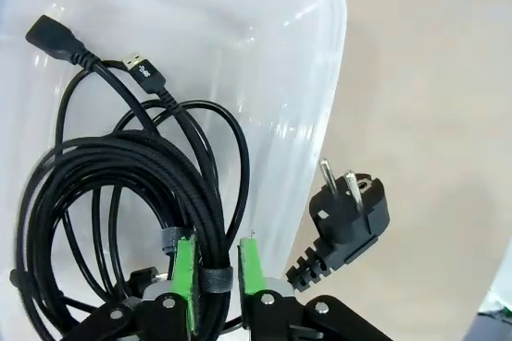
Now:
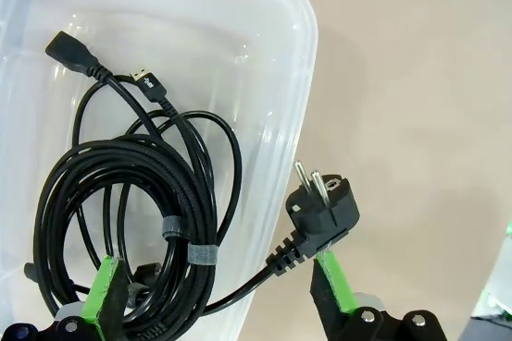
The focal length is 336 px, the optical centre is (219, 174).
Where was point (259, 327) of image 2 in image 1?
hidden
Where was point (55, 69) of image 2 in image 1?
[35, 57]
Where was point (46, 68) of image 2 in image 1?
[25, 55]
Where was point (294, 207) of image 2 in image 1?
[321, 213]
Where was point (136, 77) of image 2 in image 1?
[129, 65]
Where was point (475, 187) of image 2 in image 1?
[485, 182]
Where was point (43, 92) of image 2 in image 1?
[23, 82]
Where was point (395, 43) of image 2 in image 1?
[409, 30]
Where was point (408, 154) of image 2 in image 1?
[421, 148]
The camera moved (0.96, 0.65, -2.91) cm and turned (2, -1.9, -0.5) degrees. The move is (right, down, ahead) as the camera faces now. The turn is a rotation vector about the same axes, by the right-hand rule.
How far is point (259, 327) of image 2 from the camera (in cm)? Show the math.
Match in image 1: hidden, so can't triangulate
Depth by eye ≈ 33.4 cm
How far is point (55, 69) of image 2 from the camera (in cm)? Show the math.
Match in image 1: (35, 57)
Lens distortion: too large to triangulate
Depth by eye ≈ 25.3 cm
